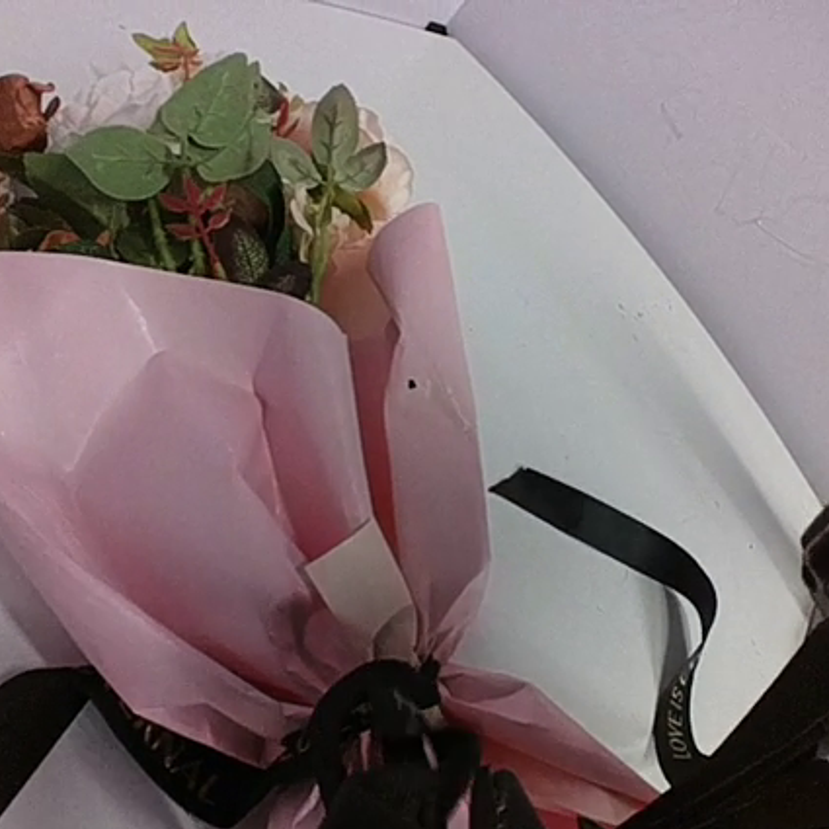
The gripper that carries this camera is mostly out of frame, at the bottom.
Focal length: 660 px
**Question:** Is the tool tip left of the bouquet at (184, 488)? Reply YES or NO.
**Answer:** NO

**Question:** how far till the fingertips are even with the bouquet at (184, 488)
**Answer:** 7.7 centimetres

